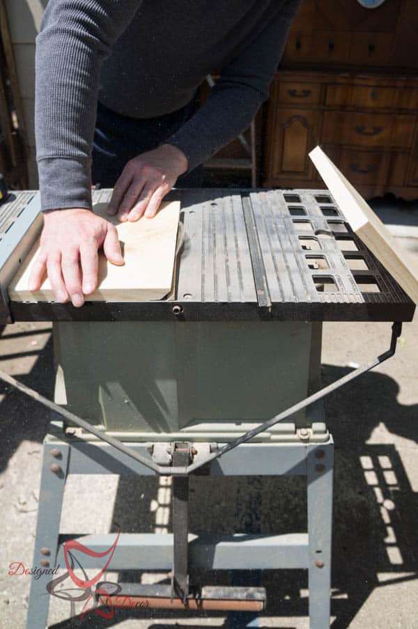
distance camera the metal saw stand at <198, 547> 128.7 cm
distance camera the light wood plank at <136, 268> 106.2 cm
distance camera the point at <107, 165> 154.0 cm
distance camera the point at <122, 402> 115.6 cm
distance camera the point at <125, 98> 142.3 cm
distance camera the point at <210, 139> 133.8 cm
